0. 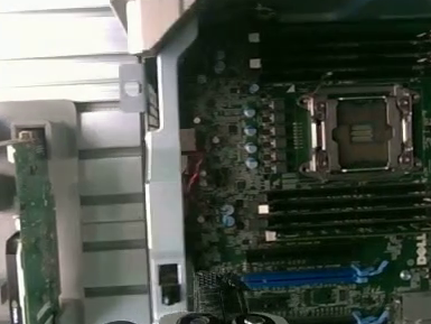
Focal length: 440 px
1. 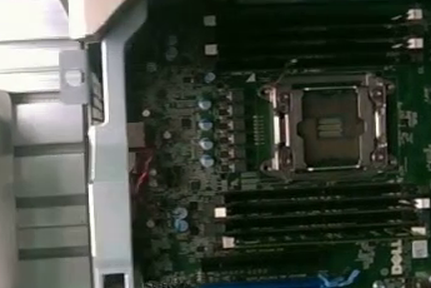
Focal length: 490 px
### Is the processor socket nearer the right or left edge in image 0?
right

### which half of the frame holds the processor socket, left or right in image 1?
right

